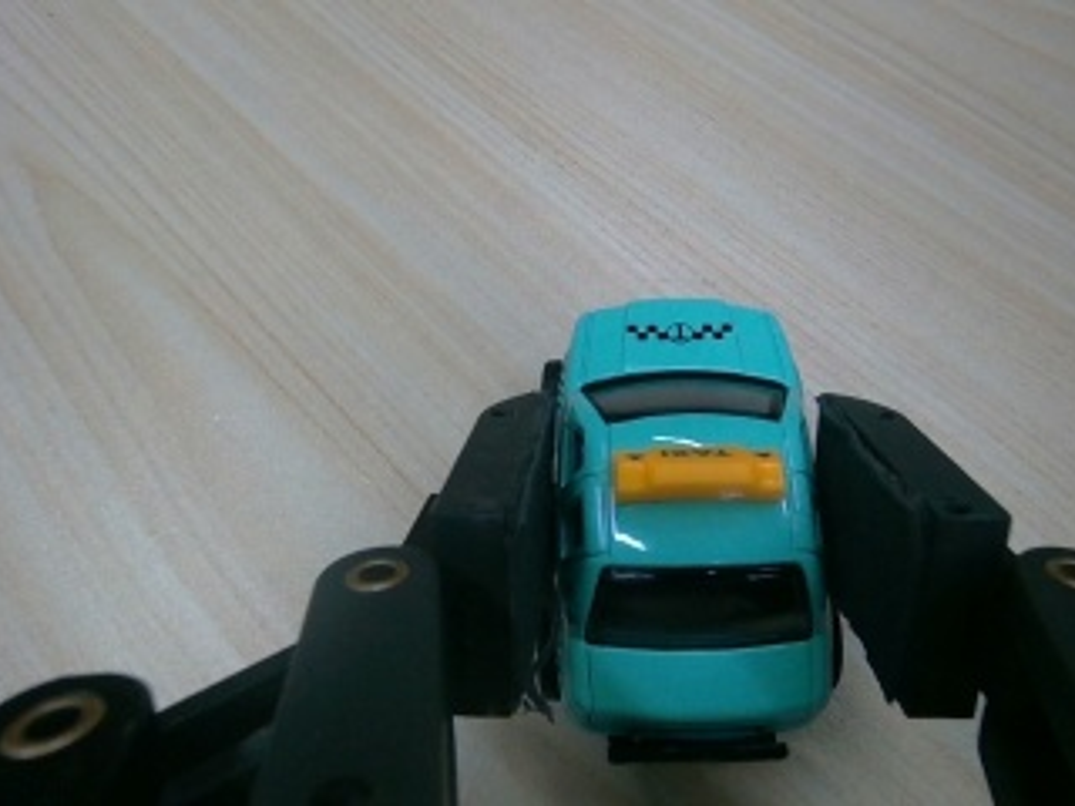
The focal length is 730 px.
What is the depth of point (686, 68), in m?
0.170
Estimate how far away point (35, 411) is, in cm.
13.1
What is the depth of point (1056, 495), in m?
0.126
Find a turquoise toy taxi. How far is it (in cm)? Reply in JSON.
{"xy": [697, 663], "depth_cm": 7.9}
